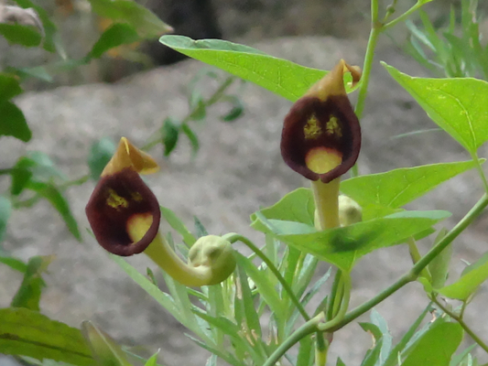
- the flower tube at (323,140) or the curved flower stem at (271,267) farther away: The curved flower stem
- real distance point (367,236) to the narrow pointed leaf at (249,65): 3 cm
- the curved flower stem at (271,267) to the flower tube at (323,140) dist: 3 cm
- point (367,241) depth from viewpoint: 10 cm
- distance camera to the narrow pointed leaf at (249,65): 10 cm
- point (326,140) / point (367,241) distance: 2 cm
